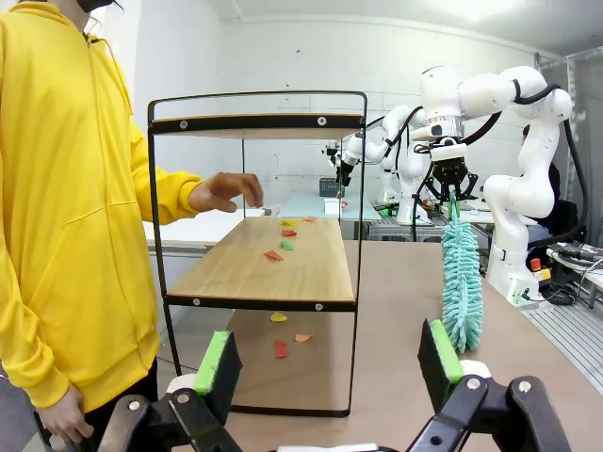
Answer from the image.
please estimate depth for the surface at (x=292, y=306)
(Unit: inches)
~13.3 inches.
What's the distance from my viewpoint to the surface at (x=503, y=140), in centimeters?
~340.3 centimeters.
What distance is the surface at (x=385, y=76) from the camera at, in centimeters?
~327.3 centimeters.
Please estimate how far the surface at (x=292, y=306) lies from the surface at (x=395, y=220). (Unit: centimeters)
~188.8 centimeters.
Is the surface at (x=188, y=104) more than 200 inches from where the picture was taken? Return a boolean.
False
